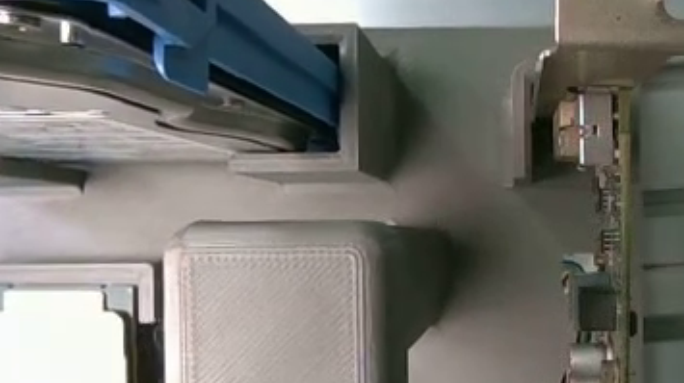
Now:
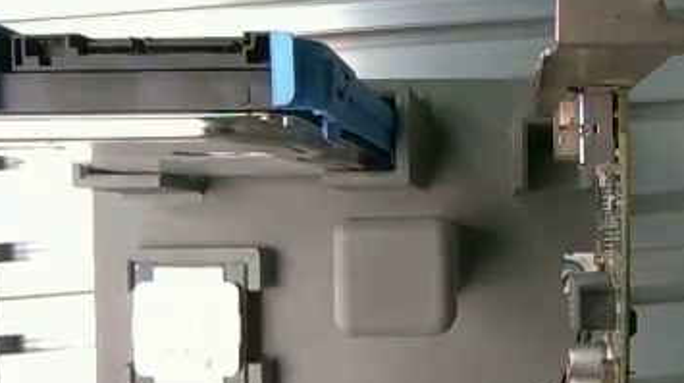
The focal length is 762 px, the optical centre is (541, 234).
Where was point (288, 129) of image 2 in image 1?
[79, 52]
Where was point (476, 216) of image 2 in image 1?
[460, 215]
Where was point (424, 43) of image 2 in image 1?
out of view
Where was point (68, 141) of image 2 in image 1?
out of view
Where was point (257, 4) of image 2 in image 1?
out of view
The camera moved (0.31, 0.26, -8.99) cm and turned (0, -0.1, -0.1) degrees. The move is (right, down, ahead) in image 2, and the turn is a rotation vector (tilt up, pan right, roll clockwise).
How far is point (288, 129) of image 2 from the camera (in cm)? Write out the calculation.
In image 1: (79, 52)
Lens distortion: small
With the camera's turn undone = (79, 52) rotated by (0, 0.1, 0.1) degrees = (81, 51)
Shift in x = 81 - 288 = -207 px
Pixels from centre = 81 - 541 = -460 px
Depth = (focal length * move right - pixels from centre * move ahead) / shift = (762 * 0.31 - (-460) * (-8.99)) / (-207) = (236.22 - 4135.4) / (-207) = -3899.18 / (-207) = 18.8 cm
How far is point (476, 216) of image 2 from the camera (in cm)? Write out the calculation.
In image 1: (460, 215)
Lens distortion: small
With the camera's turn undone = (460, 215) rotated by (0, 0.1, 0.1) degrees = (461, 215)
Shift in x = 461 - 476 = -15 px
Pixels from centre = 461 - 541 = -80 px
Depth = (focal length * move right - pixels from centre * move ahead) / shift = (762 * 0.31 - (-80) * (-8.99)) / (-15) = (236.22 - 719.2) / (-15) = -482.98 / (-15) = 32.2 cm
